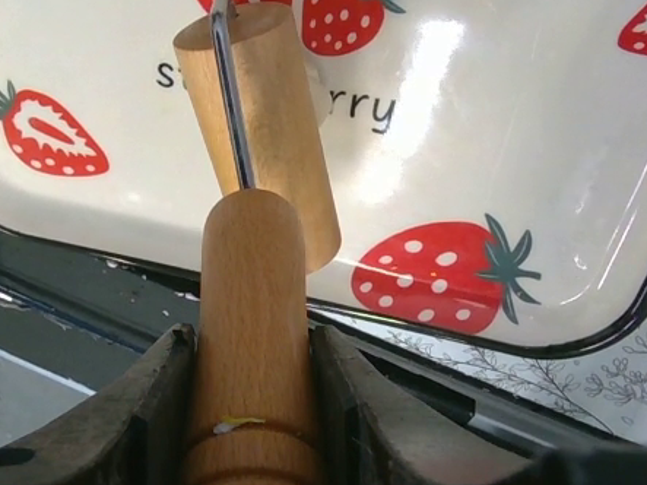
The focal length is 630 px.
- distance from camera to the point at 487,9: 245 mm
- closest to lens, the point at 63,2 or the point at 317,365: the point at 317,365
- 3D distance between the point at 273,142 and the point at 317,365: 99 mm
- range delta the point at 457,344 minus the point at 621,173: 71 mm
- the point at 63,2 to the point at 487,9 straight line: 180 mm
- the point at 457,344 / the point at 621,173 distance: 119 mm
- shallower of the point at 174,266 and the point at 273,142: the point at 273,142
